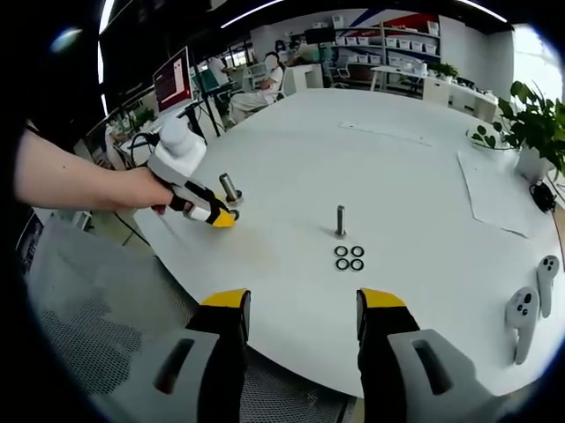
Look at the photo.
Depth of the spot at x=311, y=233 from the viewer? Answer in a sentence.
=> The distance between the lens and the spot at x=311, y=233 is 11.4 in.
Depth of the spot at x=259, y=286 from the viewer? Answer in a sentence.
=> The distance between the lens and the spot at x=259, y=286 is 9.5 in.
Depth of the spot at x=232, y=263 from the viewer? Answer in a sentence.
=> The distance between the lens and the spot at x=232, y=263 is 10.8 in.
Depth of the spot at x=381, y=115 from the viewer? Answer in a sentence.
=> The distance between the lens and the spot at x=381, y=115 is 22.6 in.
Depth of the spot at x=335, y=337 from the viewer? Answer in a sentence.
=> The distance between the lens and the spot at x=335, y=337 is 7.0 in.
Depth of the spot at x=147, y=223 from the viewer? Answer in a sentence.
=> The distance between the lens and the spot at x=147, y=223 is 15.4 in.
